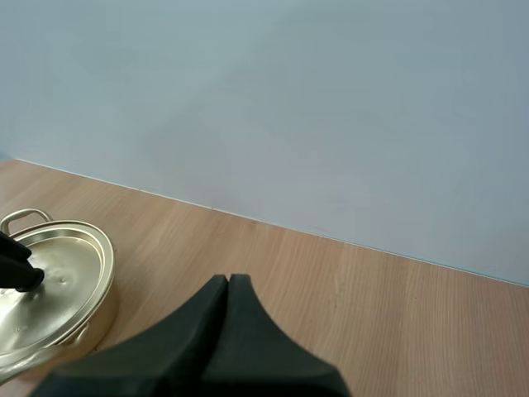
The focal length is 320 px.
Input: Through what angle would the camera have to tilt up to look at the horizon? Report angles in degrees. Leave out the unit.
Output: 43
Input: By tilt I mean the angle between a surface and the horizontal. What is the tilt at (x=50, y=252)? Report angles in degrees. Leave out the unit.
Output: 8
